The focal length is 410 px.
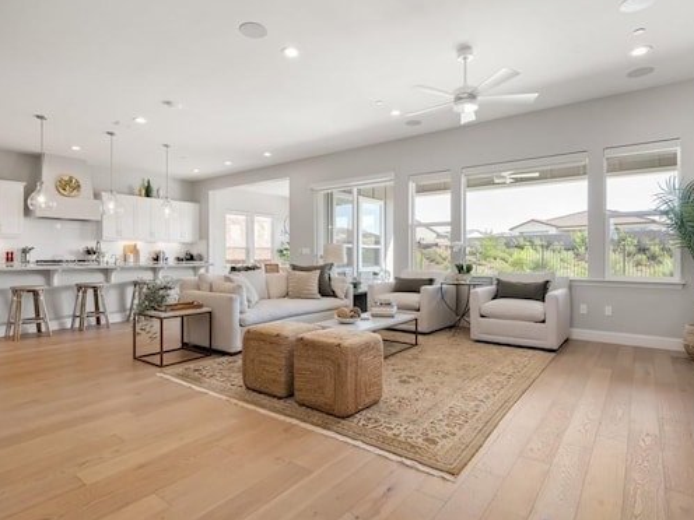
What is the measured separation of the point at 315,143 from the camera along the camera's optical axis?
6.70m

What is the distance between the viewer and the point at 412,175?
6.27 metres

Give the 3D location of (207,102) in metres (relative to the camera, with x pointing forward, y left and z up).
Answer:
(4.88, 1.65, 1.87)

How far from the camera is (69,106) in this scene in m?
4.99

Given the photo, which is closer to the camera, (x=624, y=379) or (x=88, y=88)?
(x=624, y=379)

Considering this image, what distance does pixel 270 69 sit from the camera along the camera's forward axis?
3.97m

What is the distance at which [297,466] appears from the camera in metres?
2.01

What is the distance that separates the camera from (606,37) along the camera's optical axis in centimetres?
332

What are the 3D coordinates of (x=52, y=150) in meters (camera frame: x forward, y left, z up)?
(7.05, 5.01, 1.87)

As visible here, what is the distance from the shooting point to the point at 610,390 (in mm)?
3013

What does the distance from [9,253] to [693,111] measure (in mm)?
9545

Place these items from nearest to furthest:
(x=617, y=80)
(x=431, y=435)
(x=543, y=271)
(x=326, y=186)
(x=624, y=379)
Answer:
(x=431, y=435) → (x=624, y=379) → (x=617, y=80) → (x=543, y=271) → (x=326, y=186)

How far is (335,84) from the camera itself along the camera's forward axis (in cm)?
434

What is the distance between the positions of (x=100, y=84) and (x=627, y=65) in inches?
209

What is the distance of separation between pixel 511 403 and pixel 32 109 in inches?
244

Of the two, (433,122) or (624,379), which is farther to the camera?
(433,122)

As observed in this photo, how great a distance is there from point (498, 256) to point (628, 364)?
2150 millimetres

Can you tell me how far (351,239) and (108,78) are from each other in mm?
4395

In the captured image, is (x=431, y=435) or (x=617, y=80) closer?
(x=431, y=435)

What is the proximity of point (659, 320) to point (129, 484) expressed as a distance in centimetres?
504

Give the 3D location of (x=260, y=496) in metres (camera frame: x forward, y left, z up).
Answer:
(1.76, 0.37, -1.03)

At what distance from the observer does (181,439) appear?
7.60 ft

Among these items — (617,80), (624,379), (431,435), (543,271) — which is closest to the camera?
(431,435)
